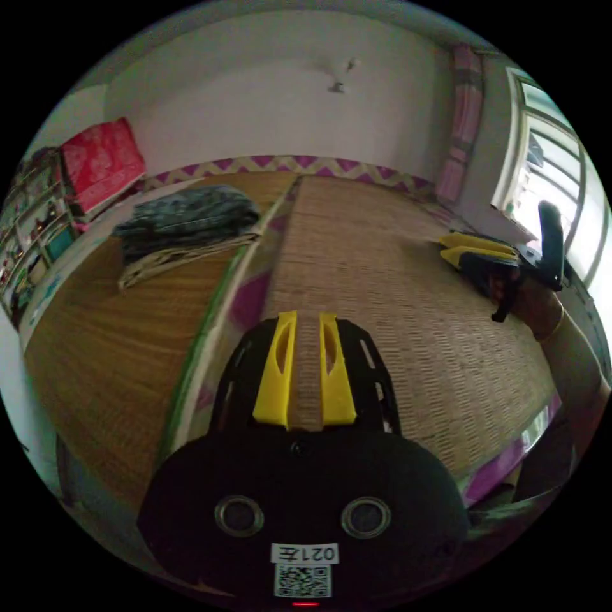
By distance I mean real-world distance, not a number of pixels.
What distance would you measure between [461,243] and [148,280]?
1168 millimetres

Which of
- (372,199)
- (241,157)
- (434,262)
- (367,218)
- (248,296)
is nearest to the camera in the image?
(248,296)

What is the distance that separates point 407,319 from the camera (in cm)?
39.2

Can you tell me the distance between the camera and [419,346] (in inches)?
13.56

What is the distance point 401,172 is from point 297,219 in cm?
184.2

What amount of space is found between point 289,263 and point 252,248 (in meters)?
0.142

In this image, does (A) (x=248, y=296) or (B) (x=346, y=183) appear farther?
(B) (x=346, y=183)

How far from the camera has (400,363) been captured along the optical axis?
31.9 cm

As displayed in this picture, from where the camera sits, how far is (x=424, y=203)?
4.584 ft

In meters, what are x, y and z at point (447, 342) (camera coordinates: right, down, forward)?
(0.339, 0.074, 0.355)

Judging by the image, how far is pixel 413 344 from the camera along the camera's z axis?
347mm

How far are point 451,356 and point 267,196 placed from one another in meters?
1.118

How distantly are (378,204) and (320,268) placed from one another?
0.897m

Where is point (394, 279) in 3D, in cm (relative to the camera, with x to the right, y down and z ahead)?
(25.2, -9.2, 48.5)

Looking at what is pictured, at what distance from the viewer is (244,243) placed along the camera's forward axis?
1.693 feet

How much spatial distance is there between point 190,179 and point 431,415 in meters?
2.768

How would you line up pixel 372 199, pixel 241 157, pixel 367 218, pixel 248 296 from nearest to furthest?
pixel 248 296
pixel 367 218
pixel 372 199
pixel 241 157

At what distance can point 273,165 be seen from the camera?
5.115 ft

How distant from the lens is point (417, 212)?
1072 millimetres

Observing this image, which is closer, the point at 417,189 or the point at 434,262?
the point at 434,262

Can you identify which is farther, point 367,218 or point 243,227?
point 367,218

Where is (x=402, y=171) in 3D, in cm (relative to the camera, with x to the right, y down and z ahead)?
(108.8, -160.5, 151.7)

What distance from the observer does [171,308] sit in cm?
34.3
